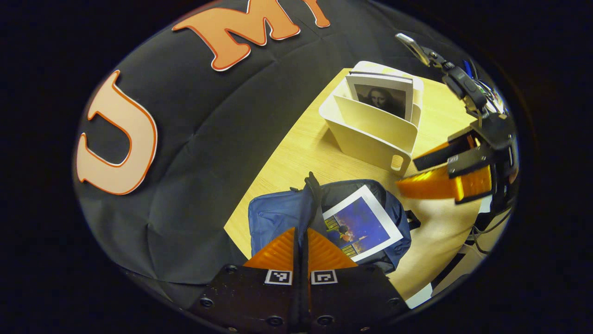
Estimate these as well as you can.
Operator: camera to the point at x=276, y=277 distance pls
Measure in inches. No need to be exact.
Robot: Approximately 2 in.
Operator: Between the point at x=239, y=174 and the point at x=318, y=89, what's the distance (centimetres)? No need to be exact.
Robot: Approximately 58 cm.
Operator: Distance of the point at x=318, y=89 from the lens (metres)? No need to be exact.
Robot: Approximately 0.64 m.
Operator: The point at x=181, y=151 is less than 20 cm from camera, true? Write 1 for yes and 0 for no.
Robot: 0
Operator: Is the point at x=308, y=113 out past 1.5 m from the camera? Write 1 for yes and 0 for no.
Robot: 0
